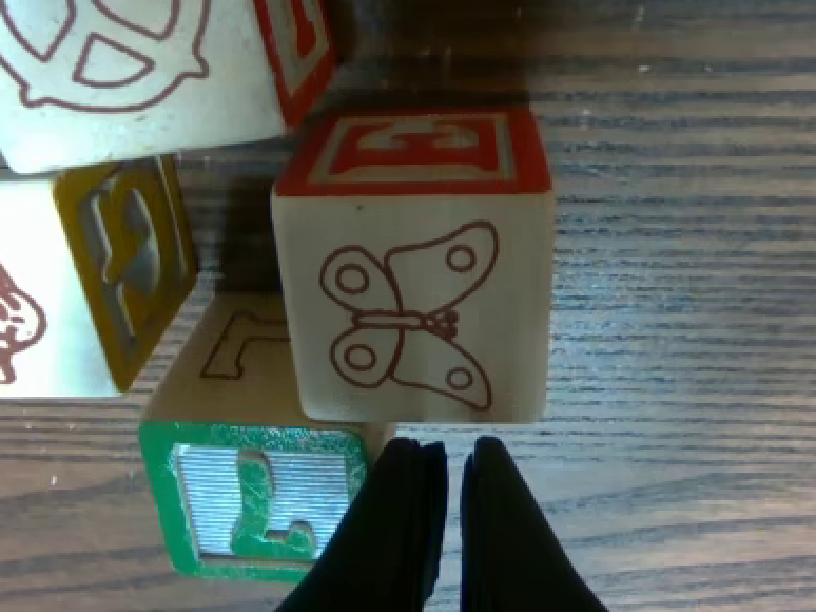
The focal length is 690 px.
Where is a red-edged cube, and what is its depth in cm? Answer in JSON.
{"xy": [412, 190], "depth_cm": 7.1}
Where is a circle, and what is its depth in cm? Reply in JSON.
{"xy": [458, 254], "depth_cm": 7.2}
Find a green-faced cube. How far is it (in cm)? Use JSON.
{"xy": [256, 471], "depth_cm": 8.9}
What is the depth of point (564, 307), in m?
0.110
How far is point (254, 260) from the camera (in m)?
0.109
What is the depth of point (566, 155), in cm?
9.8
